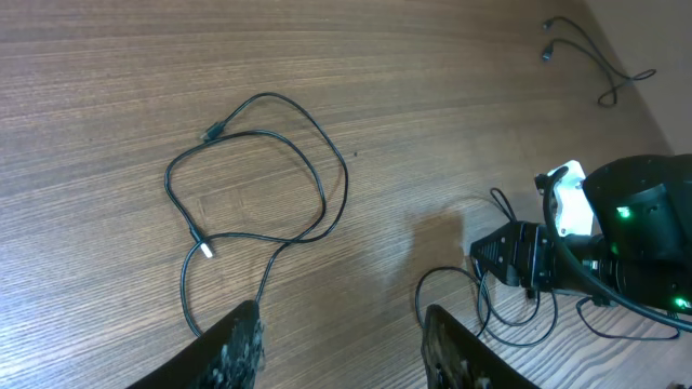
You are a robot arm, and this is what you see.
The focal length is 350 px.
how far till the fingertips are even with the connector at pixel 214,130
Measure in centimeters. Just the number.

27.3

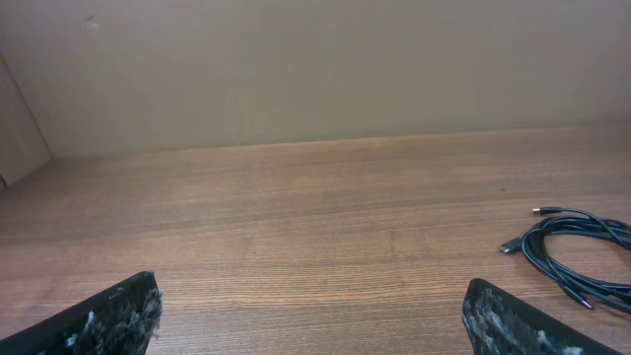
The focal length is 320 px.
how far till the fingertips are even with the connector at pixel 511,247
Measure in centimeters. Just the number.

19.9

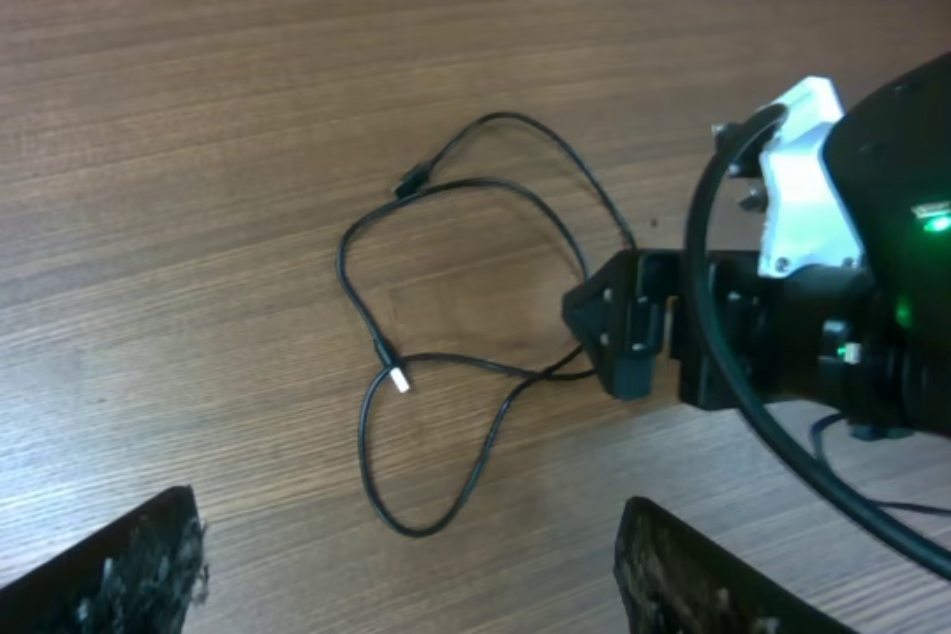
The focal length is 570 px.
how far till the fingertips are even with the connector at pixel 418,176
Measure in centimeters. Just the number.

27.5

